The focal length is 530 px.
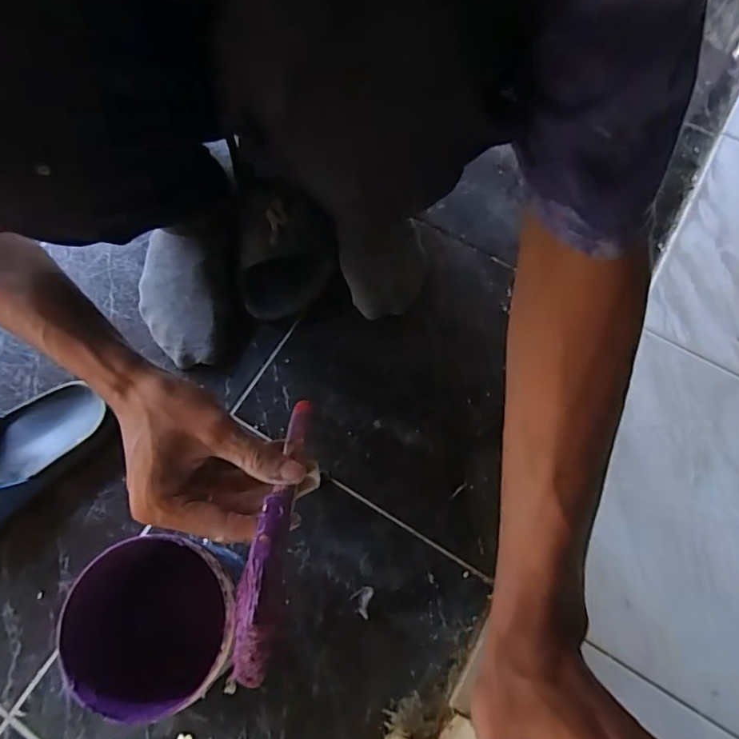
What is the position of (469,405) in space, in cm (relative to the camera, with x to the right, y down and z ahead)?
(9.9, 3.5, 53.2)

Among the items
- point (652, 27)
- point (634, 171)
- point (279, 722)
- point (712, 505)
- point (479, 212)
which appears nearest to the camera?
point (652, 27)

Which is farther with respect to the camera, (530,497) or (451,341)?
(451,341)

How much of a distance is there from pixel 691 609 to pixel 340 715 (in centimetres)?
31.0

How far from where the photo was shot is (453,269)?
577mm

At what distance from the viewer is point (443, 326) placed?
0.555 meters

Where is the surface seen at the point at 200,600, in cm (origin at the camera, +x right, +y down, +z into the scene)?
(-13.9, 18.9, 43.0)

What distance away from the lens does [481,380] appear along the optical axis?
0.539 m

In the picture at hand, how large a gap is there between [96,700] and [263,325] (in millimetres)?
344

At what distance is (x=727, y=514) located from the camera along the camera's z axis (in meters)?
0.496

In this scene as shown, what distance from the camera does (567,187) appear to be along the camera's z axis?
0.264 meters

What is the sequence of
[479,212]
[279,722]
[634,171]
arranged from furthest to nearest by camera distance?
[479,212] > [279,722] > [634,171]

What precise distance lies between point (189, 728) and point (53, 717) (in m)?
0.113

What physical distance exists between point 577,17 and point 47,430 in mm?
515

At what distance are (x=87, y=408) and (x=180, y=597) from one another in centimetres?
19.8

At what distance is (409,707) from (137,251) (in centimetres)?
52.4

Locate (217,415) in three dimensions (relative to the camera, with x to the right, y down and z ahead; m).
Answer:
(-0.090, 0.027, 0.308)

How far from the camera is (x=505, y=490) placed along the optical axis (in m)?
0.304

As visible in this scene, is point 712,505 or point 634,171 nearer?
point 634,171

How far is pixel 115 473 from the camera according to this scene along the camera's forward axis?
0.491 metres

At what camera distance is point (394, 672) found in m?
0.449

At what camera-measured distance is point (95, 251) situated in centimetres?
57.3

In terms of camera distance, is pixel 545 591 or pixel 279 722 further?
pixel 279 722
